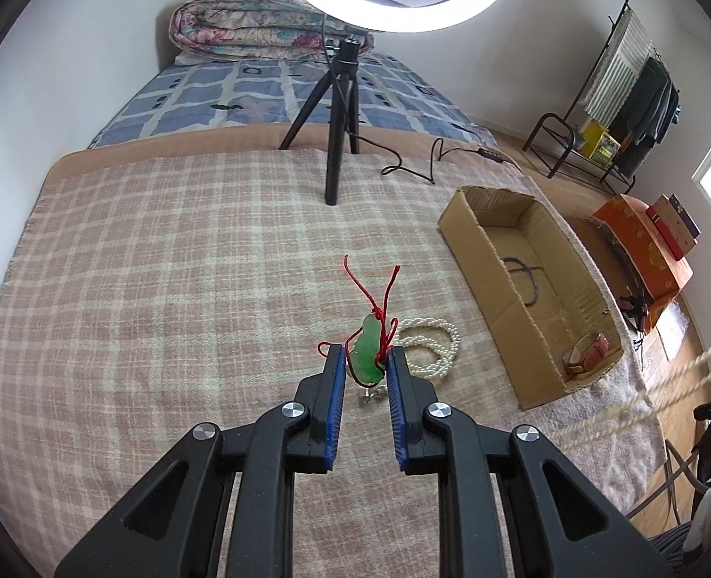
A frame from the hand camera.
Prompt: I need to know if the surface at (418, 286) is closer than 200 millimeters to the camera.
Response: Nope.

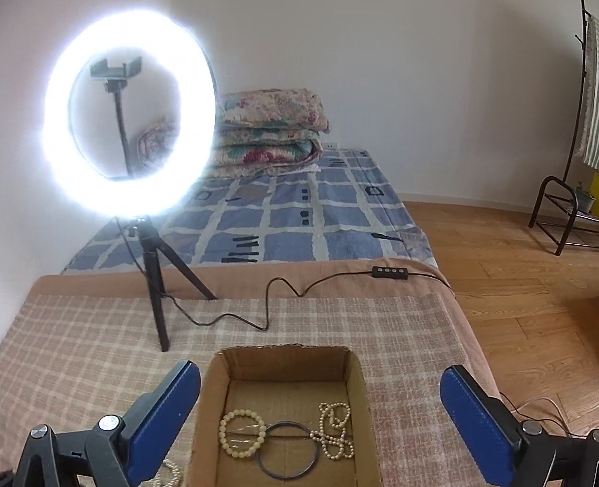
Prompt: I need to know if the surface at (135, 272) is closer than 450 millimeters to the camera.
Response: Nope.

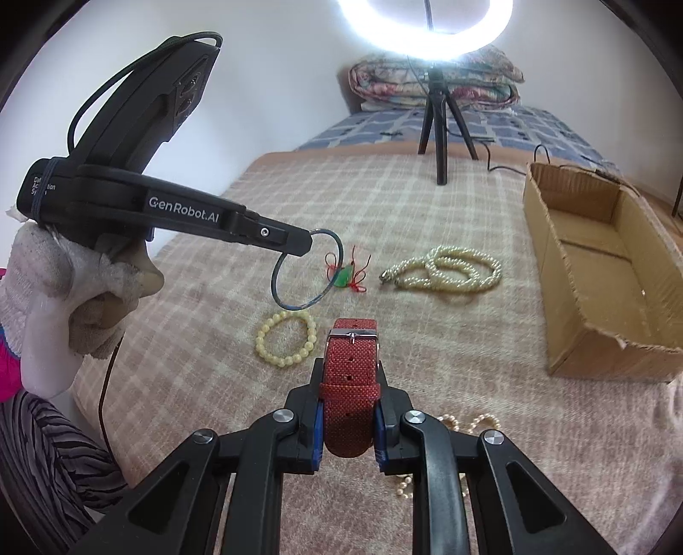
Prompt: I need to know if the surface at (393, 131) is closer than 300 millimeters to the camera.
Response: Nope.

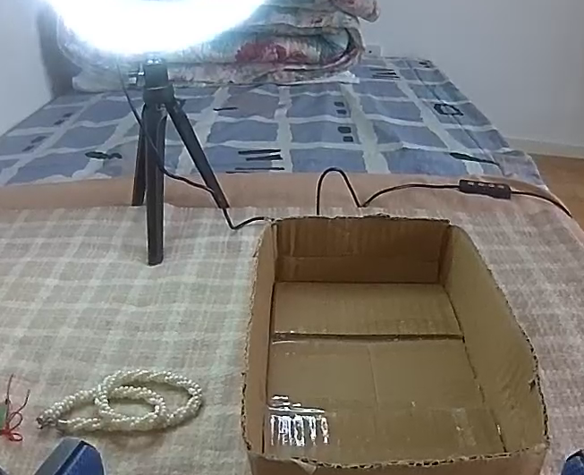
Prompt: I need to know if the surface at (159, 304) is closer than 280 millimeters to the camera.
Response: Nope.

